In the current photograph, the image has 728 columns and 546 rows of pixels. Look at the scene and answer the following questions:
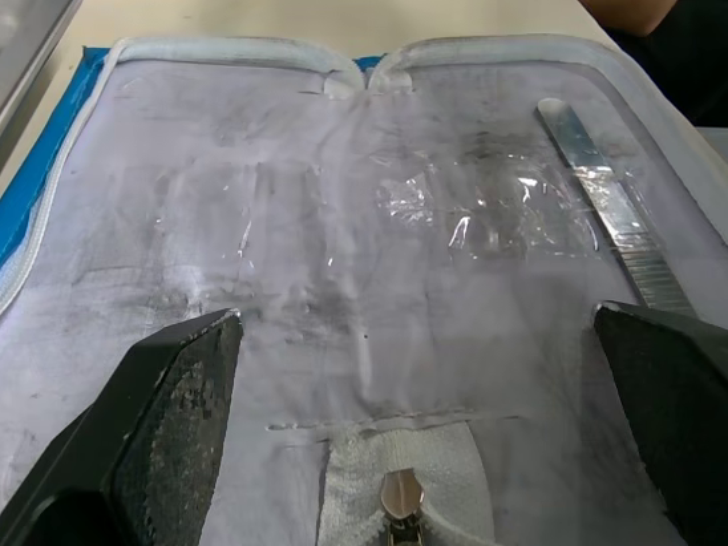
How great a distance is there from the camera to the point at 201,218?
0.14 meters

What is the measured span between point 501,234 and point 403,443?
0.195 feet

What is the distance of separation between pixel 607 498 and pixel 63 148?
164 millimetres

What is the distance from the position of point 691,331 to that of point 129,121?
0.537 feet

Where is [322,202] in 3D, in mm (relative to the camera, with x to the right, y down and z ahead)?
(-11, -19, 142)

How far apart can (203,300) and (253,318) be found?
1.3cm

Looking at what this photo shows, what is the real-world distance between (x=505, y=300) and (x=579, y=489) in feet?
0.14

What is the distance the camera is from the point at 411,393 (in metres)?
0.11

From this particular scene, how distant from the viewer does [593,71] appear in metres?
0.17

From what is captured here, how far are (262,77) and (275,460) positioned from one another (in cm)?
13.7

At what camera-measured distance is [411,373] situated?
109mm

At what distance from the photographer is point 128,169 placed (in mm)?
152

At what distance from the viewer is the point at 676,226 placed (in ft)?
0.41

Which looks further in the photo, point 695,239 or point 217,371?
point 695,239

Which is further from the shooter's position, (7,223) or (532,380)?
(7,223)

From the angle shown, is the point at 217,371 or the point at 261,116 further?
the point at 261,116

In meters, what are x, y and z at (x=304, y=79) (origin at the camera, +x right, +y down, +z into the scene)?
(-0.021, -0.069, 0.186)

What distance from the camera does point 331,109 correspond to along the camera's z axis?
17.1cm

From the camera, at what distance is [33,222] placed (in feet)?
0.45

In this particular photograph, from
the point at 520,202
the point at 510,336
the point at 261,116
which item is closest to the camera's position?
the point at 510,336

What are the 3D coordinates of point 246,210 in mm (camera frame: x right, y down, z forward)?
(-31, -17, 141)

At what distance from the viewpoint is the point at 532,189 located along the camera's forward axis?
14.1 cm

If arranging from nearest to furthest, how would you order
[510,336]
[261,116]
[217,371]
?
[217,371] < [510,336] < [261,116]
